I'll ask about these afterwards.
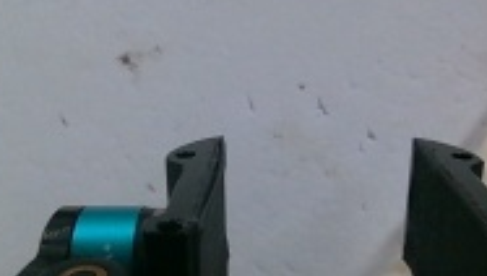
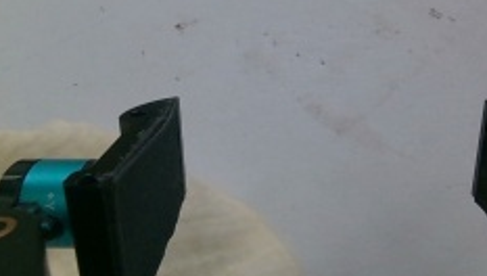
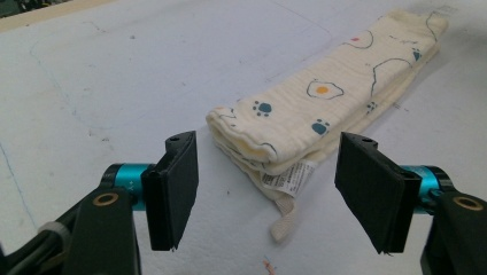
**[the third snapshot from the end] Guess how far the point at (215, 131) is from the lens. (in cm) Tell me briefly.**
Maybe 16cm.

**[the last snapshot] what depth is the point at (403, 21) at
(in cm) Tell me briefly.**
29cm, roughly.

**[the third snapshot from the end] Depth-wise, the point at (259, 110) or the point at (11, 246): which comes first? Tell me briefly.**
It looks like the point at (11, 246) is nearer.

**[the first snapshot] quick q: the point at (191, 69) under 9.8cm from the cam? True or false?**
False.

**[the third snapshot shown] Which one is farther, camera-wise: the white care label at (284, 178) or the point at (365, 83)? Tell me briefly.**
The point at (365, 83) is further away.

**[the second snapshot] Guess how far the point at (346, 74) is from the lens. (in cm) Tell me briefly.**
The depth is 22cm.

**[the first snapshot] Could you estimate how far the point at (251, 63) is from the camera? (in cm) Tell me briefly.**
Roughly 17cm.

